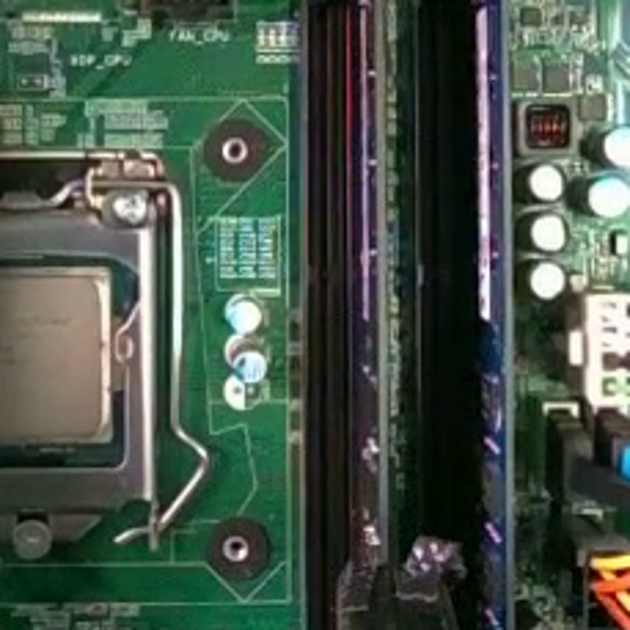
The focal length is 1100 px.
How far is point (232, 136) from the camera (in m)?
0.209
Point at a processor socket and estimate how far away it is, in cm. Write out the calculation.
Position in the image: (34, 350)
Endpoints: (28, 268), (28, 447)
Size in the image = 447 - 268 = 179 px
True size: about 3.3 cm
Distance from the camera = focal length * true size / size in the image = 1100 * 3.3 / 179 = 20.3 cm
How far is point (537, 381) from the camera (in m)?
0.209
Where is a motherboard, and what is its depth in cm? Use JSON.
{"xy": [1, 6], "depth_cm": 20.9}
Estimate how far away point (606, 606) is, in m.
0.181
